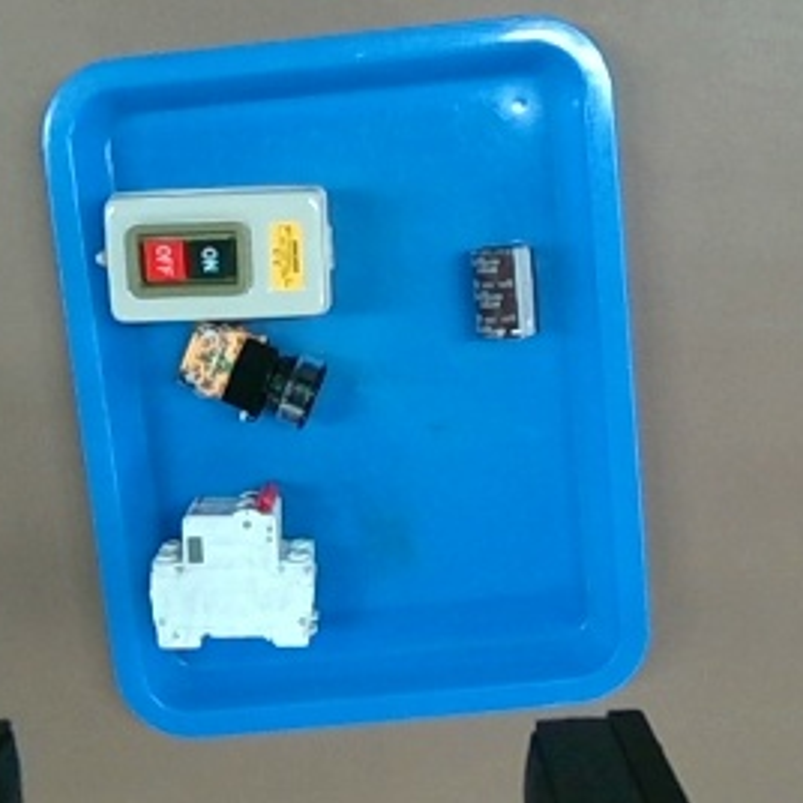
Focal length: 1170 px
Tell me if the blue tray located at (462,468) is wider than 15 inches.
no
